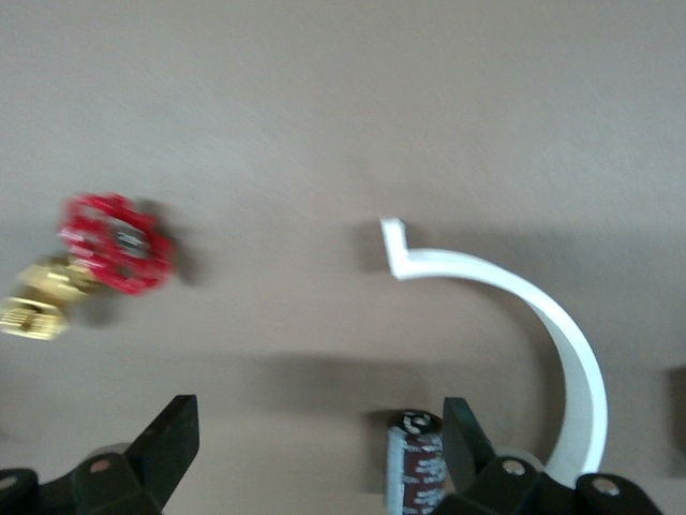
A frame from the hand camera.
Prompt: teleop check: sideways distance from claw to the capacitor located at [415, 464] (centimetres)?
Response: Maybe 4.3 cm right.

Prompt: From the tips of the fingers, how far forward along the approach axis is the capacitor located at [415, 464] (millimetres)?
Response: The capacitor located at [415, 464]: 29 mm.

